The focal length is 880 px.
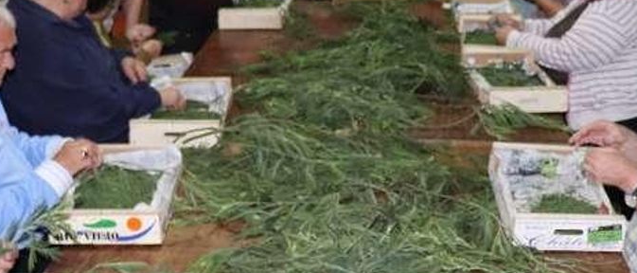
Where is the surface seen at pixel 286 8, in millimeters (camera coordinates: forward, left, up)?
(5457, 199, 795)

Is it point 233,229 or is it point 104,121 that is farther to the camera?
point 104,121

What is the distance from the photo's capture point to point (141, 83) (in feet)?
12.8

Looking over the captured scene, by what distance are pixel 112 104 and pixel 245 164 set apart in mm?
777

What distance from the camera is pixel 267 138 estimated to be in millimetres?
3338

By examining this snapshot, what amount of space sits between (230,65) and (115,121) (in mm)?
948

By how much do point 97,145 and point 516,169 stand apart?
4.84 feet

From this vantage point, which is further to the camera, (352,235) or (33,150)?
(33,150)

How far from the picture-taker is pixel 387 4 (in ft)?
18.5

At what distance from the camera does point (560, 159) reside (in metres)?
3.06

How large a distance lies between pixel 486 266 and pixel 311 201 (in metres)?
0.63

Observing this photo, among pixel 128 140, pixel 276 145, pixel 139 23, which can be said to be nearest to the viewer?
pixel 276 145

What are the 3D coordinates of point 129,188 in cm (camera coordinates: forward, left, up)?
(289, 62, -17)

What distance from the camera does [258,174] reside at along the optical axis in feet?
10.2

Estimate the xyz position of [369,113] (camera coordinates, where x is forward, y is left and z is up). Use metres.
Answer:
(3.68, -0.21, 0.10)

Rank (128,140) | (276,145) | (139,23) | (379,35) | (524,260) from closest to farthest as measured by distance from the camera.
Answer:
(524,260), (276,145), (128,140), (379,35), (139,23)

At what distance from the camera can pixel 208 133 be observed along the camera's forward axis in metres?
3.44

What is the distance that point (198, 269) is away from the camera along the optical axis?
253 centimetres

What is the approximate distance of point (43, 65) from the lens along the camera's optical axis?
354 cm

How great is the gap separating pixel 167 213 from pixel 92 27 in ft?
5.07

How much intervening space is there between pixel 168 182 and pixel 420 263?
0.93 m

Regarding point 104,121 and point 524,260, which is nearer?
point 524,260

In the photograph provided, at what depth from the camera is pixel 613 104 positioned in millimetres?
4091
